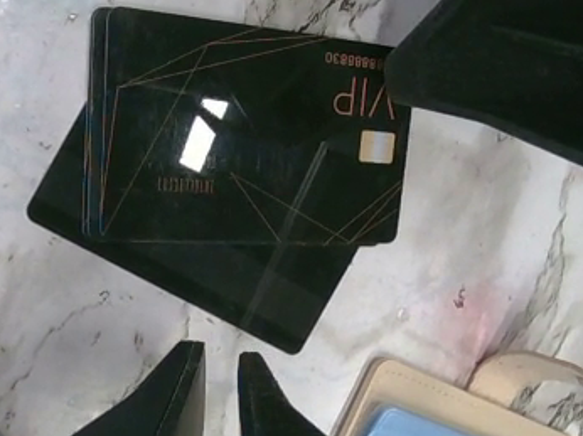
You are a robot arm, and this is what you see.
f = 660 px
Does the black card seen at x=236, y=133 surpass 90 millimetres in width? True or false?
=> false
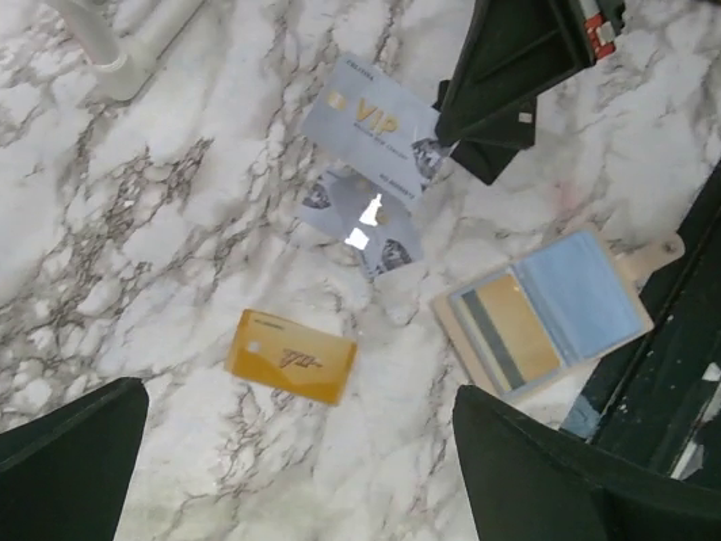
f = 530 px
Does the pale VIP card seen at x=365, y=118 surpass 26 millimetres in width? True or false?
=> true
